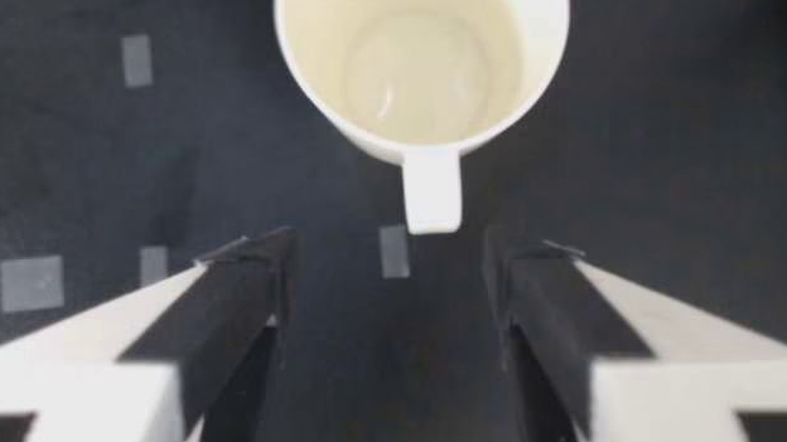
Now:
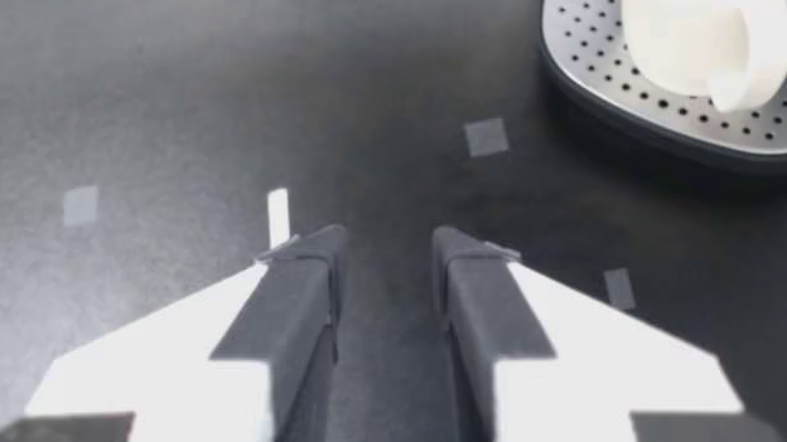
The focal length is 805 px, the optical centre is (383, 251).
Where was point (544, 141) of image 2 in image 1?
out of view
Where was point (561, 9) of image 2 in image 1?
out of view
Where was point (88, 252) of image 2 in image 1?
out of view
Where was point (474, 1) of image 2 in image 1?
out of view
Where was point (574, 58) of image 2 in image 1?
out of view
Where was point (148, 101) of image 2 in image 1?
out of view
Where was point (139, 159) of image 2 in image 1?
out of view
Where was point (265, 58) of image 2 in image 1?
out of view
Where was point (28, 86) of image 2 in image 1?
out of view
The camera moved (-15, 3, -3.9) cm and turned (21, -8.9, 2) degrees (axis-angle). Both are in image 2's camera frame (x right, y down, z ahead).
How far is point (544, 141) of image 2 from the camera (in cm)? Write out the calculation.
Match in image 1: out of view, so can't triangulate
Estimated depth ≈ 39.0 cm
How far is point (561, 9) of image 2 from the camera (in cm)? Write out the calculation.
Match in image 1: out of view, so can't triangulate
Estimated depth ≈ 38.0 cm
